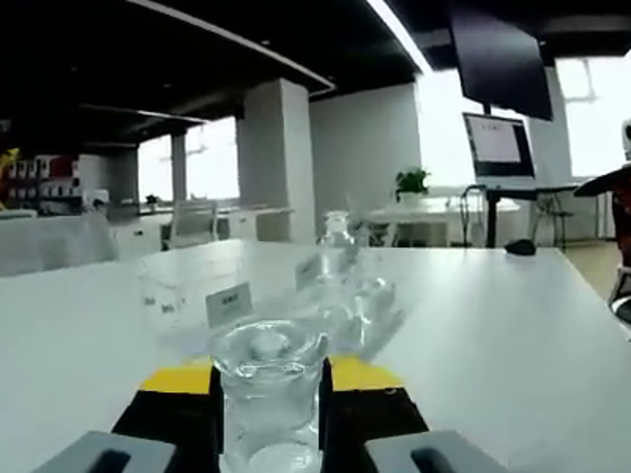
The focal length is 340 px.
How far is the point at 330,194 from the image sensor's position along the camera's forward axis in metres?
5.592

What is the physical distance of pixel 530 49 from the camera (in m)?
1.009

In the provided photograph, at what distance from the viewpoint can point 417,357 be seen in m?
0.349

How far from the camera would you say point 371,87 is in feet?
16.526

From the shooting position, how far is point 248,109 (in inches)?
183.32

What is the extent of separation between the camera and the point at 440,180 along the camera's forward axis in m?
4.723

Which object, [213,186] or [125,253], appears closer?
[125,253]

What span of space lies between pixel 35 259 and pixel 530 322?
1163 millimetres

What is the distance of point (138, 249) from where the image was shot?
225.6 centimetres

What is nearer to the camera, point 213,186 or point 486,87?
point 486,87

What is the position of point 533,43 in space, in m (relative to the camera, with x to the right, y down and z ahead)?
(0.980, -0.766, 1.027)

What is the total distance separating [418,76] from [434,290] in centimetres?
499.8

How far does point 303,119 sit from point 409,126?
5.428ft

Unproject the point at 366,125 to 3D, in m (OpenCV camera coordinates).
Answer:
(0.865, -1.775, 5.185)

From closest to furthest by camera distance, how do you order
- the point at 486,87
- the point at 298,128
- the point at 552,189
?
the point at 552,189, the point at 486,87, the point at 298,128

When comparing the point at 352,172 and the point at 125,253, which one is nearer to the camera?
the point at 125,253

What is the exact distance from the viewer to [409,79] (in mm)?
4712

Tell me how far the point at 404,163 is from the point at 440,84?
1370mm

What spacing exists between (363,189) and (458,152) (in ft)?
5.371

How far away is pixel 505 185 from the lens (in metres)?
0.900

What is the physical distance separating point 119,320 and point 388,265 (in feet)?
1.964

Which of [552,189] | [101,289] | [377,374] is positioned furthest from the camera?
[552,189]

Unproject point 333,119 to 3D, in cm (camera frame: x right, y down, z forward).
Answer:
(33.9, -197.5, 543.3)
